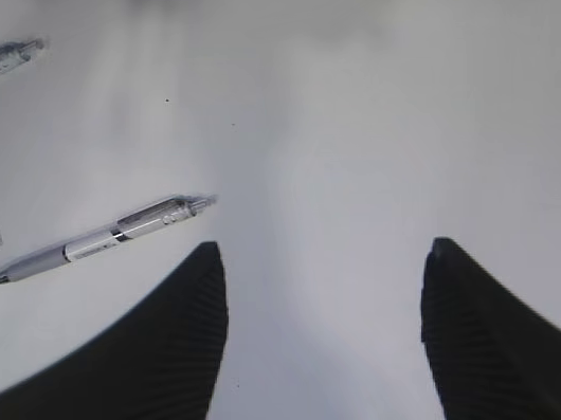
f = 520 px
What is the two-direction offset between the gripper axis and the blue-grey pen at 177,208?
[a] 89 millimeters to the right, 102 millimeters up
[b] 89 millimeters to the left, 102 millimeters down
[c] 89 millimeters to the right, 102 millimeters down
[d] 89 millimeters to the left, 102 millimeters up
b

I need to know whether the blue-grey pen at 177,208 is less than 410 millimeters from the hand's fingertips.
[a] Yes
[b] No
a

